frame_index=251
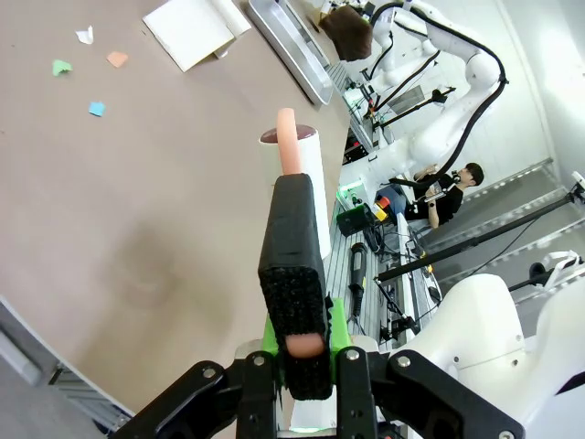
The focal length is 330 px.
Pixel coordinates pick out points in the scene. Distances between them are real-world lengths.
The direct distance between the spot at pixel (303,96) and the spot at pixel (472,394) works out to 80 cm.
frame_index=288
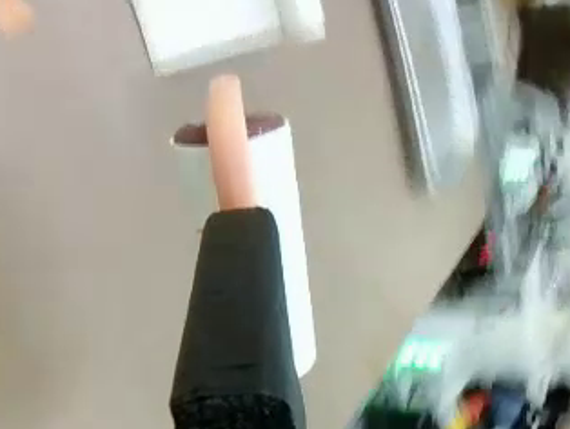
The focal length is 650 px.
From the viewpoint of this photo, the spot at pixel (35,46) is 33 cm away.
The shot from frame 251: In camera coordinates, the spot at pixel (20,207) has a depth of 17 cm.
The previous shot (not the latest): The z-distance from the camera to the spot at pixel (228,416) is 10 cm.
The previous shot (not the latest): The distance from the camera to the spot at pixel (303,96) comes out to 77 cm.
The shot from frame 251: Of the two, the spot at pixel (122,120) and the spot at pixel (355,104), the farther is the spot at pixel (355,104).
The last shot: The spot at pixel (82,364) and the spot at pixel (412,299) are 53 cm apart.
